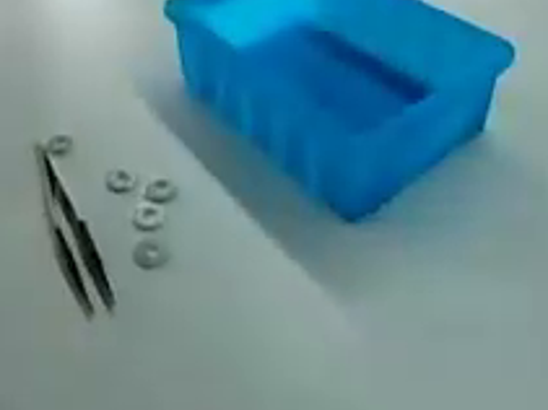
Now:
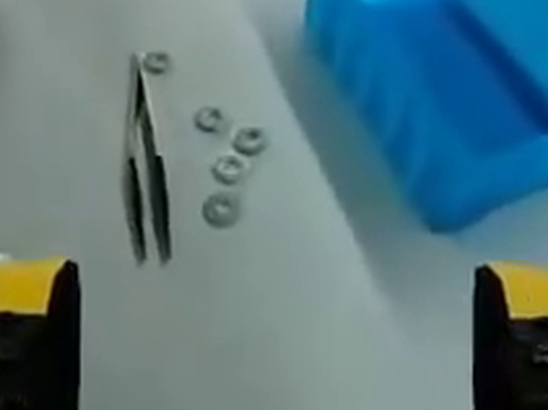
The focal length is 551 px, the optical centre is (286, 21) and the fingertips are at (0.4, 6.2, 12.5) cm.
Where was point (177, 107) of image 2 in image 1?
[87, 177]
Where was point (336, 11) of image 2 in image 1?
[209, 60]
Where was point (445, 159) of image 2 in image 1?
[335, 150]
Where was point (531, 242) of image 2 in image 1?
[444, 208]
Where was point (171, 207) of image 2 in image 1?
[104, 262]
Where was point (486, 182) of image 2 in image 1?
[381, 167]
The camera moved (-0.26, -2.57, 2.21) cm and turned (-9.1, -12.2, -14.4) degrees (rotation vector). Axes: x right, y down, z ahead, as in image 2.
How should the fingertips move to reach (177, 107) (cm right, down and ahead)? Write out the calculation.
Match in image 1: (87, 177)
Lens distortion: too large to triangulate
Estimated depth: about 26.2 cm
Right of the camera: about -5.3 cm
Down from the camera: about 4.2 cm
Offset = (right, down, depth) - fingertips = (-5.3, 4.2, 26.2) - (0.4, 6.2, 12.5) = (-5.7, -2.0, 13.7) cm
Between the fingers? no
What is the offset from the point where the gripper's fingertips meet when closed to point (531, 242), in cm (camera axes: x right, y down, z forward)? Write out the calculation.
Match in image 1: (444, 208)
Lens distortion: too large to triangulate
Estimated depth: about 21.3 cm
Right of the camera: about 10.8 cm
Down from the camera: about 9.8 cm
Offset = (right, down, depth) - fingertips = (10.8, 9.8, 21.3) - (0.4, 6.2, 12.5) = (10.4, 3.6, 8.8) cm
Between the fingers? no
